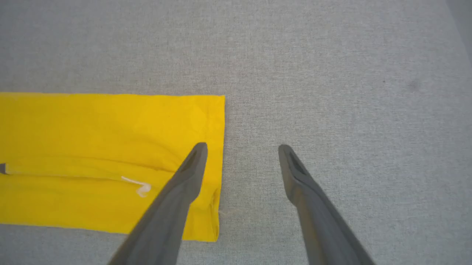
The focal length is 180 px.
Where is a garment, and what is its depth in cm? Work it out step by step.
Location: (89, 144)
Edge pixels: (110, 231), (112, 95)
Apparent size = √((112 - 110)² + (231 - 95)²) = 136 px
Real size ≈ 13.5 cm
Distance = focal length × real size / apparent size = 180 × 13.5 / 136 = 17.9 cm
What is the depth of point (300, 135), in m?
0.180
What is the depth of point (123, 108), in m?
0.183
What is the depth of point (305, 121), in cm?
18.2
